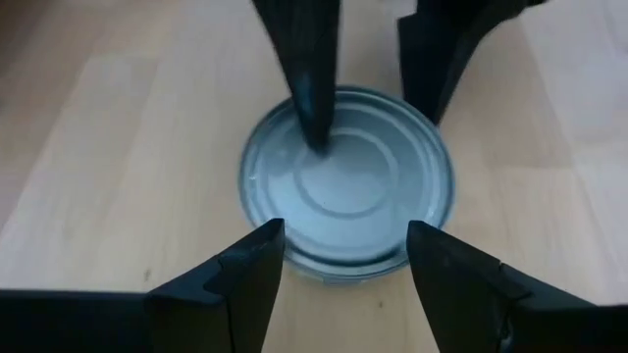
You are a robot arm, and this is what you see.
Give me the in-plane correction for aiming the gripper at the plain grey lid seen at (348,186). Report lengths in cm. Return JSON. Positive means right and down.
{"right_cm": 0.3, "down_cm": -1.0}
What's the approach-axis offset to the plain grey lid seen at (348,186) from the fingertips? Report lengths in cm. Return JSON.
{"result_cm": 2.1}
